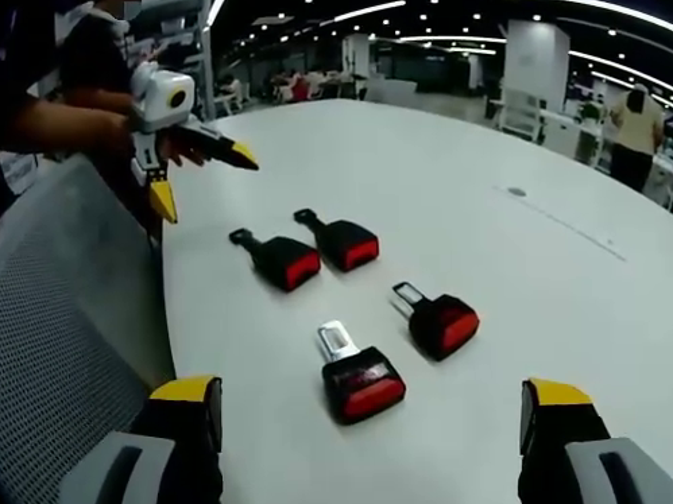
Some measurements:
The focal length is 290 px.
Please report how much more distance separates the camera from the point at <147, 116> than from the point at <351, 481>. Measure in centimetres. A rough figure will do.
10 cm
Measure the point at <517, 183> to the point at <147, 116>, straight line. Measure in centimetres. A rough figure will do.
67 cm
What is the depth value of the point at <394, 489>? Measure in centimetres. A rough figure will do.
14 cm
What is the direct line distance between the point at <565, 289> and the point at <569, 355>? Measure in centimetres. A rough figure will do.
11 cm
